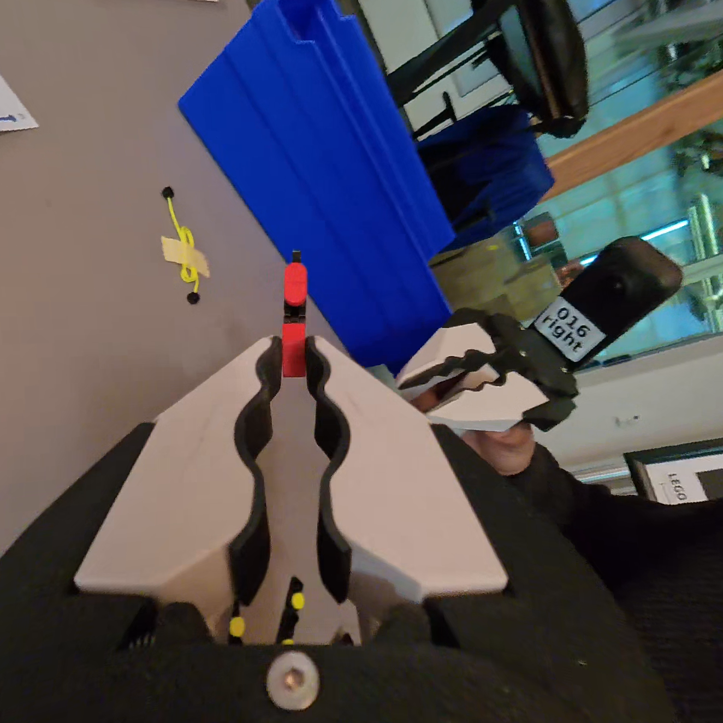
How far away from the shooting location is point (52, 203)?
0.599 ft

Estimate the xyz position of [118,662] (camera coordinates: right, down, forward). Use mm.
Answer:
(-29, 35, 46)

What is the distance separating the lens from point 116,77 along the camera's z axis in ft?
0.823

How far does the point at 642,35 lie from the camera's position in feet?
15.948

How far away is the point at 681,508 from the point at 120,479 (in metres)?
0.482

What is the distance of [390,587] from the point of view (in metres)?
0.066

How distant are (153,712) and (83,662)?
0.014m

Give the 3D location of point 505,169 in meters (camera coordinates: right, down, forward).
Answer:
(0.683, -0.952, 2.367)

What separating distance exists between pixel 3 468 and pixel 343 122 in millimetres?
266

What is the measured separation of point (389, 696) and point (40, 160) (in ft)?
0.788

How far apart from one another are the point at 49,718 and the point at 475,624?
2.06 inches

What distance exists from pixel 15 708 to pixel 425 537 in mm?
58

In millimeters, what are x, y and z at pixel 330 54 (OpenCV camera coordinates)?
(-35, -294, 437)

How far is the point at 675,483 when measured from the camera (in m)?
0.813

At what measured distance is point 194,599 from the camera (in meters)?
0.061

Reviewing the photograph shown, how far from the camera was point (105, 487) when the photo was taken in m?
0.072

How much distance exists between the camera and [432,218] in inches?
20.84

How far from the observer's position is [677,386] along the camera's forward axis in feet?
9.174
